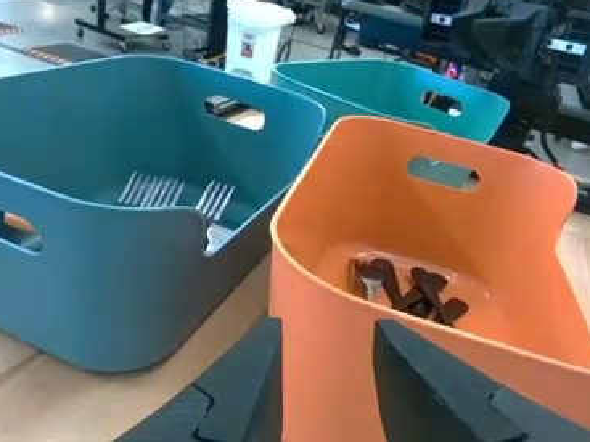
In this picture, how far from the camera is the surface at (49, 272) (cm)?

24.4cm

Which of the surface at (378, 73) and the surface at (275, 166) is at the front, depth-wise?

the surface at (275, 166)

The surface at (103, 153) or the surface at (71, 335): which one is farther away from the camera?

the surface at (103, 153)

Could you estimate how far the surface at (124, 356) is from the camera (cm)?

27.5cm

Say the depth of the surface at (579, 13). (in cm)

49.1cm

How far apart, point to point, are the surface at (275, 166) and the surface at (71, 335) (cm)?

24.6cm

